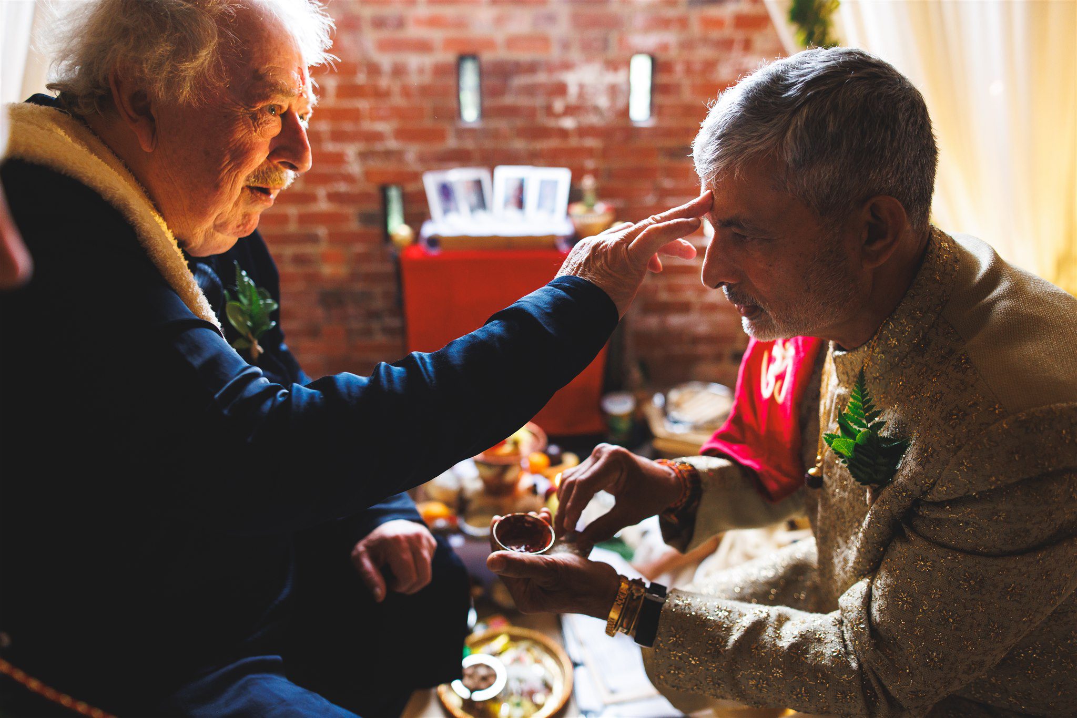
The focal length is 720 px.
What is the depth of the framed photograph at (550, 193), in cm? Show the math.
Edges: (548, 167), (548, 218)
True span ≈ 26.6 cm
Apparent span = 218 - 167 = 51 px
Depth = focal length * true span / apparent span = 720 * 26.6 / 51 = 375.5 cm
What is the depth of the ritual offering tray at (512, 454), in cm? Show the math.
Edges: (481, 480), (547, 438)
True span ≈ 29.3 cm
Apparent span = sqrt((547 - 481)^2 + (480 - 438)^2) = 78 px
Depth = focal length * true span / apparent span = 720 * 29.3 / 78 = 270.5 cm
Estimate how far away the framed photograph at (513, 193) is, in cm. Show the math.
Edges: (513, 165), (513, 214)
True span ≈ 25.1 cm
Apparent span = 214 - 165 = 49 px
Depth = focal length * true span / apparent span = 720 * 25.1 / 49 = 368.8 cm
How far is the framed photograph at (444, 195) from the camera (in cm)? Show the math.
Edges: (426, 171), (442, 220)
True span ≈ 26.4 cm
Apparent span = sqrt((442 - 426)^2 + (220 - 171)^2) = 52 px
Depth = focal length * true span / apparent span = 720 * 26.4 / 52 = 365.5 cm
